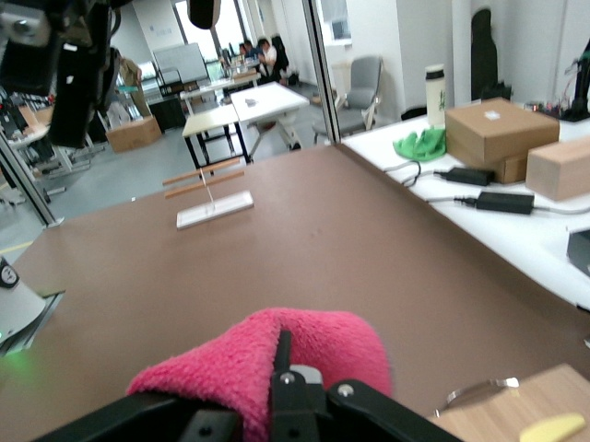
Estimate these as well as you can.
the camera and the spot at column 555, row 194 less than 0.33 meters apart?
No.
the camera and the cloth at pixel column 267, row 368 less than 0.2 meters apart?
Yes.
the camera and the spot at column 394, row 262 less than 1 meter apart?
Yes.
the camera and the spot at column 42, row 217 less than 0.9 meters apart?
No.
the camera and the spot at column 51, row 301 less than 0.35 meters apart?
No.
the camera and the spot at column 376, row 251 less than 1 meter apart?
Yes.
